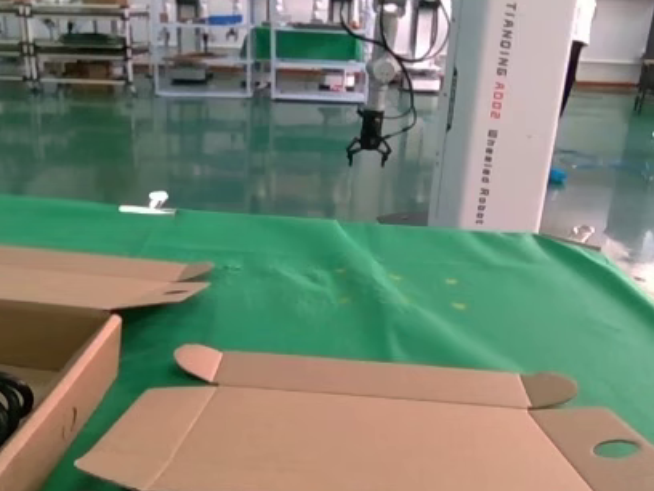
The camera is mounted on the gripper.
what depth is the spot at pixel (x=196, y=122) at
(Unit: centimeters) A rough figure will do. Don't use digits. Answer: four hundred thirty-three centimetres
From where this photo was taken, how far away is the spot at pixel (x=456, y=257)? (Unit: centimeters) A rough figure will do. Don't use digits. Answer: seventy centimetres
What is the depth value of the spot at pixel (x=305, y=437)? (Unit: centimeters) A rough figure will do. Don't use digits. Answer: thirty-nine centimetres
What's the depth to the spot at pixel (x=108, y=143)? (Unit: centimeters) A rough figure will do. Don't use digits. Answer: three hundred eighty-one centimetres
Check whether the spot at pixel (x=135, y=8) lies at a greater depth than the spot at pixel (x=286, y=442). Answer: yes
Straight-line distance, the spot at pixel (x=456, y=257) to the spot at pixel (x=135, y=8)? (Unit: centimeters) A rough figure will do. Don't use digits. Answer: four hundred ninety-two centimetres
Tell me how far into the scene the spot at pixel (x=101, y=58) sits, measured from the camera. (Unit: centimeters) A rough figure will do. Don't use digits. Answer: five hundred six centimetres
